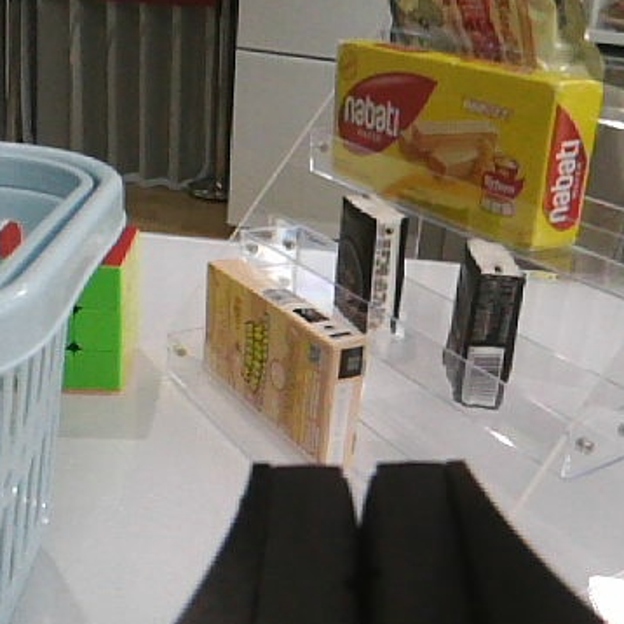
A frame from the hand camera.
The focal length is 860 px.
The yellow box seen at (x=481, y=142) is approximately 9.3 centimeters in width.
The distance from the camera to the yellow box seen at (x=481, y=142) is 49.0 centimeters.
